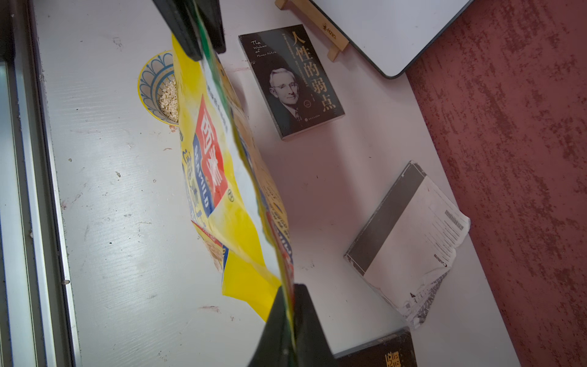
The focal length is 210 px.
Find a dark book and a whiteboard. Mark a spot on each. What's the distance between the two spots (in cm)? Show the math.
Dark book: at (302, 101), depth ≈ 40.6 cm
Whiteboard: at (390, 28), depth ≈ 38.3 cm
Difference across the image ≈ 20.0 cm
Depth difference = 40.6 - 38.3 = 2.3 cm
Total distance = √(difference across the image² + depth difference²) = √(20.0² + 2.3²) = 20.1 cm
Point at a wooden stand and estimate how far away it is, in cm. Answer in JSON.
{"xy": [341, 38], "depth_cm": 40.8}
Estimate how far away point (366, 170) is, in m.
0.428
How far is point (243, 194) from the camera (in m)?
0.109
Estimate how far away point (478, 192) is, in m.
0.450
